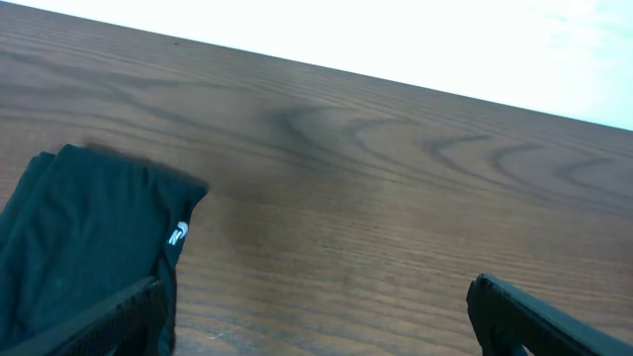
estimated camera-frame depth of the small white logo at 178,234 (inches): 11.9
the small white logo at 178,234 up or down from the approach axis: down
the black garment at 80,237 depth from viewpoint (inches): 11.1
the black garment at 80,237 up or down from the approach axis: down
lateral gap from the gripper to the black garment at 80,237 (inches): left by 8.3
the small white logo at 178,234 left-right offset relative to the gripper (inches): left by 5.2
